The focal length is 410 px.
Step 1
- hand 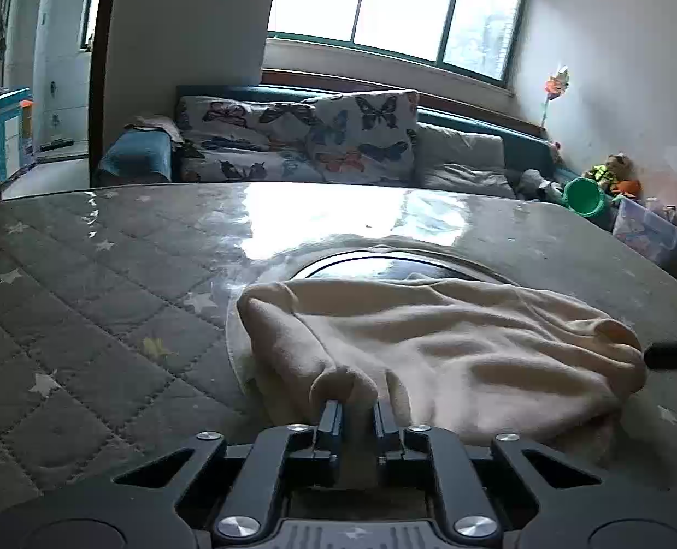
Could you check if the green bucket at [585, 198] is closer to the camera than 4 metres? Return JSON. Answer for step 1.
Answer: {"result": true}
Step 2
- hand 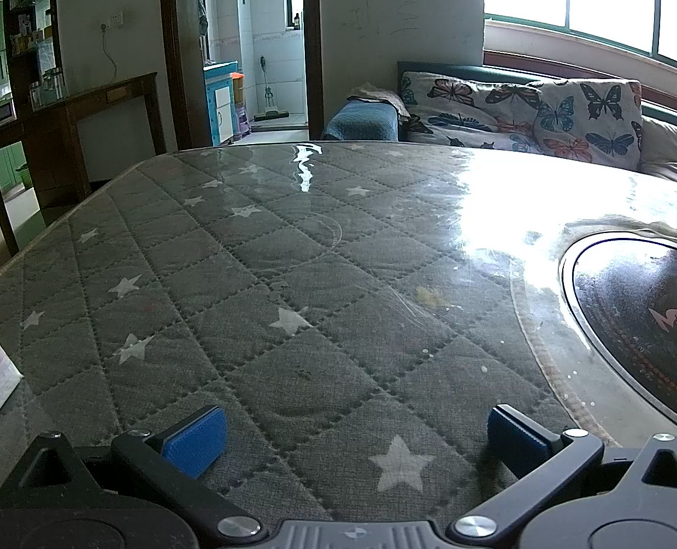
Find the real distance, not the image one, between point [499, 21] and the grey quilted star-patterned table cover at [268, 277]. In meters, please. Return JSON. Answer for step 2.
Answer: {"result_m": 2.76}
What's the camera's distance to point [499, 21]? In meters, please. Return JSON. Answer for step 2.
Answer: {"result_m": 2.15}
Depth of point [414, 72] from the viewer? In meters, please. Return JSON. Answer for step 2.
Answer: {"result_m": 1.74}
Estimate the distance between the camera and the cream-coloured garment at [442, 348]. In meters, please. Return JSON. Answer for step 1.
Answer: {"result_m": 0.23}
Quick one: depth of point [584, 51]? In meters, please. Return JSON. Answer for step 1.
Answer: {"result_m": 2.23}
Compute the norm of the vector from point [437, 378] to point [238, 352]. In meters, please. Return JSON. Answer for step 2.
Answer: {"result_m": 0.10}
